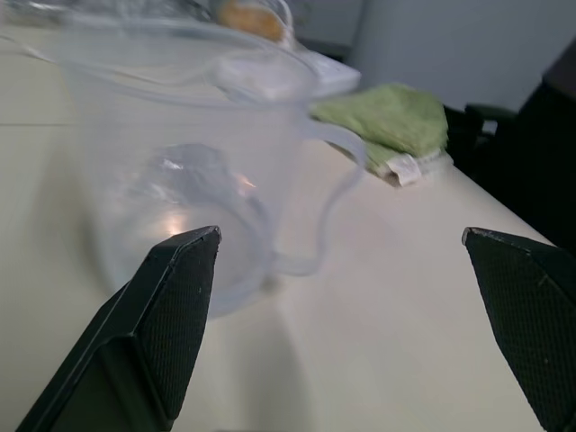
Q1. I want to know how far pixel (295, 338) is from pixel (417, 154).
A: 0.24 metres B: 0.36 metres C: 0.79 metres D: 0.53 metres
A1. A

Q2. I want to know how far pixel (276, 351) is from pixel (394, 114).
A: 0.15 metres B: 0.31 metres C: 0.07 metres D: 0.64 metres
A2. B

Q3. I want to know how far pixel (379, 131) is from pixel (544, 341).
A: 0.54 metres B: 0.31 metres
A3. B

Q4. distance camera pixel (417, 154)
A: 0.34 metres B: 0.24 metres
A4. A

